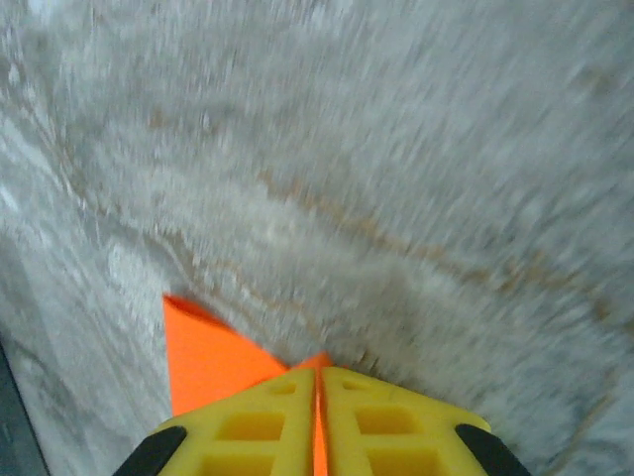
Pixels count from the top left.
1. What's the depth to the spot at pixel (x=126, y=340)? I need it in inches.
6.9 inches
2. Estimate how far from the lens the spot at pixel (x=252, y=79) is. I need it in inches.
3.3 inches
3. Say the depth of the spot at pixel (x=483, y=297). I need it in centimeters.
6.4 centimeters
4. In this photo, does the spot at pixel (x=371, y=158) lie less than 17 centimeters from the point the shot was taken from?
yes
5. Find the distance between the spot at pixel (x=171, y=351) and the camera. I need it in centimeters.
13.7 centimeters
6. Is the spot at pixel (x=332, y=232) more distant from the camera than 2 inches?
yes
